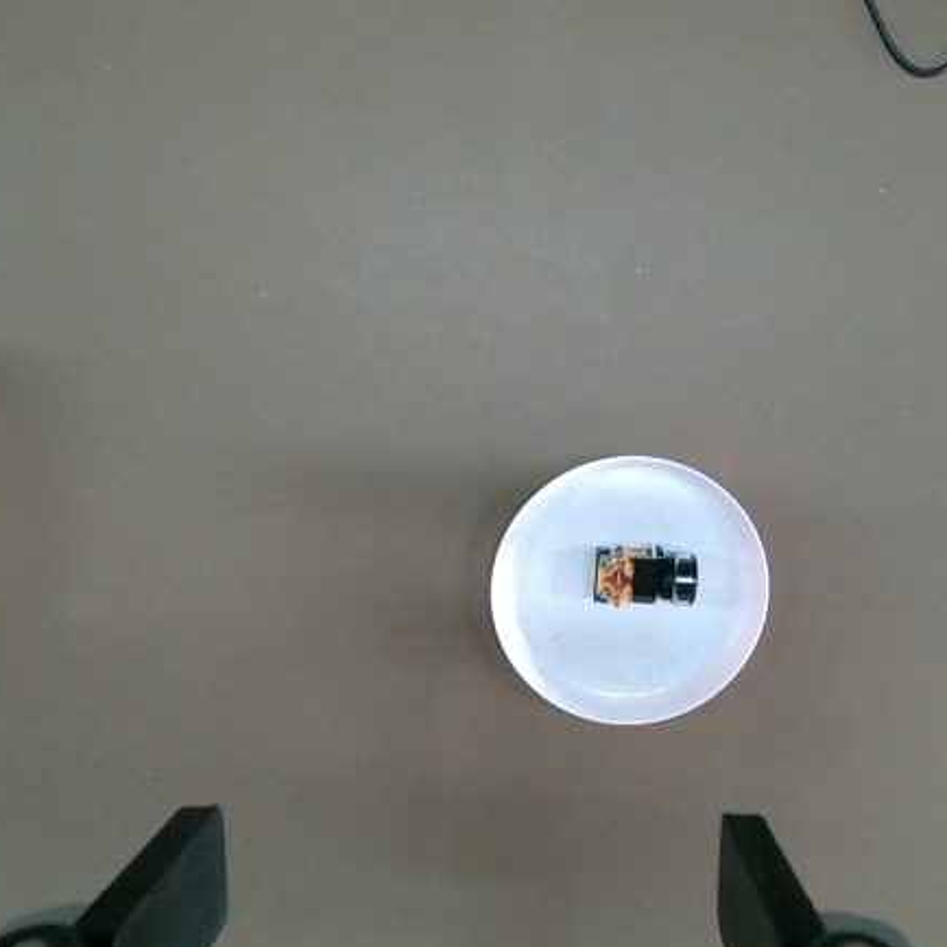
Operator: If the small white plate at (631, 666) were pushed directly away from the centre of the photo, which way would it move in the image, left or right?
Robot: right
Operator: Right or left: which direction should I push the orange switch at (644, 577) to widen its gap from the photo's centre line?
Robot: right
